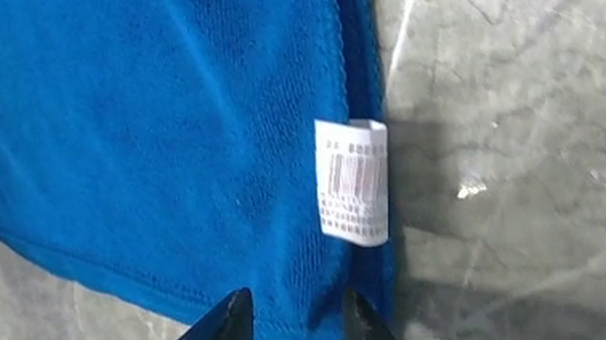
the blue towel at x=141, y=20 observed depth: 190 mm
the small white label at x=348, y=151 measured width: 15 mm
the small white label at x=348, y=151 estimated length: 25 mm
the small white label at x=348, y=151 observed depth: 128 mm
